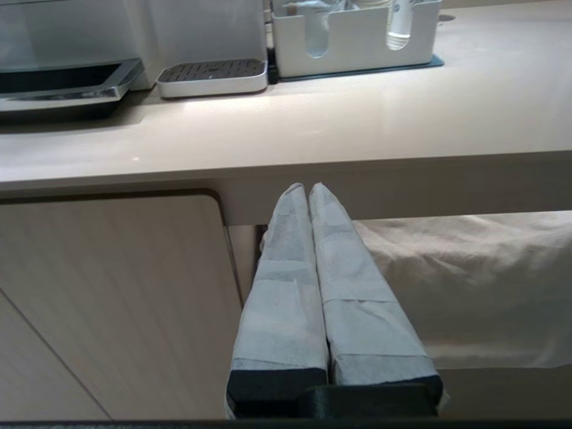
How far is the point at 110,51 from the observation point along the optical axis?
0.648 m

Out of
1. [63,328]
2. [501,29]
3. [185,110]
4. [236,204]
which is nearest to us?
[236,204]

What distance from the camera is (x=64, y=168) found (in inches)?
20.21

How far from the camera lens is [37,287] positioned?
631 millimetres

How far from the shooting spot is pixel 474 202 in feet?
1.714

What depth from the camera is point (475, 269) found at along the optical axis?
77.5 centimetres

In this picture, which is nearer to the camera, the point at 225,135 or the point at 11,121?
the point at 225,135

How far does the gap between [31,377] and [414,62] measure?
3.353 ft

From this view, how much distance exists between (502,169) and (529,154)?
32 millimetres

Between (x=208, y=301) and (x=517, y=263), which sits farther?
(x=517, y=263)

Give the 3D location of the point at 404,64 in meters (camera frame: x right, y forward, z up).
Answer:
(0.208, 0.698, 0.264)

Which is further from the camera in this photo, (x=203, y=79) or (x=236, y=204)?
(x=203, y=79)

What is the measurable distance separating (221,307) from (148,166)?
28.4 cm

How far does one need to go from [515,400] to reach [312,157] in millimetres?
837

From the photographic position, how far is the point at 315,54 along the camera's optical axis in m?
0.672

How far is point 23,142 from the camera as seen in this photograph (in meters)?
0.581

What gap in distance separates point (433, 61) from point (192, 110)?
0.440 m

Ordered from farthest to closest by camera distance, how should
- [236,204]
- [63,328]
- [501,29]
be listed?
[501,29], [63,328], [236,204]

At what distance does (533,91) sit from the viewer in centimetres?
59.8

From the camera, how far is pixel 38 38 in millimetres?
628

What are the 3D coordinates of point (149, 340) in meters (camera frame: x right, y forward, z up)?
(-0.262, 0.734, -0.242)

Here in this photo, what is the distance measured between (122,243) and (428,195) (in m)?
0.432

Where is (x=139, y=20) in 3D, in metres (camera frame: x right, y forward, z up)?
(-0.241, 0.635, 0.319)
